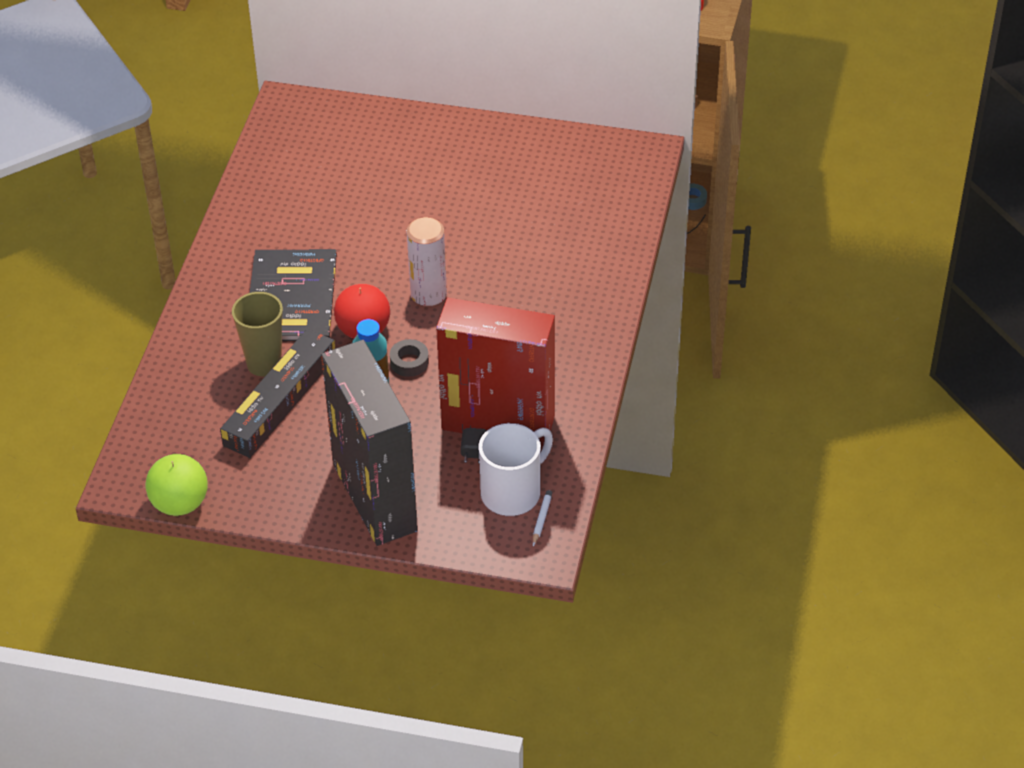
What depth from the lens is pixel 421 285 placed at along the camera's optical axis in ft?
10.826

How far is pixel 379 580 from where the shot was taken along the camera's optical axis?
4031 millimetres

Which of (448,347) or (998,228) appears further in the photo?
(998,228)

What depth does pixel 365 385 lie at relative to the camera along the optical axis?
293.1cm

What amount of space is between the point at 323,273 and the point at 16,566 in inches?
40.86

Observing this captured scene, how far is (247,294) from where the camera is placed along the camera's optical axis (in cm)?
320.1

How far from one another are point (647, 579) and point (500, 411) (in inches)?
39.11

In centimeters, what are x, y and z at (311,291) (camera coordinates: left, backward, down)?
(29.2, -334.1, -13.5)

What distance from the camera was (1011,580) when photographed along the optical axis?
4.016 metres

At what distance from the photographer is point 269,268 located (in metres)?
3.374

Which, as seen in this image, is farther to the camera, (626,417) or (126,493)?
(626,417)

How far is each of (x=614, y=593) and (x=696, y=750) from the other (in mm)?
348

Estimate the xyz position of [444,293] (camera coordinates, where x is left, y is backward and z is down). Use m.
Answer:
(0.098, -3.330, -0.131)

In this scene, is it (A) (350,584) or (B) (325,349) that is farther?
(A) (350,584)

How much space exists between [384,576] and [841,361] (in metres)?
0.991

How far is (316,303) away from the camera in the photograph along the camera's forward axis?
3.324 m

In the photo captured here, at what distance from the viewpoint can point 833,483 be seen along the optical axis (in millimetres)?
4169

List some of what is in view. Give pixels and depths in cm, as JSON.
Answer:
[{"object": "can", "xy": [427, 261], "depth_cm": 326.2}, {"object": "mug", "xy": [512, 467], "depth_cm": 311.4}]
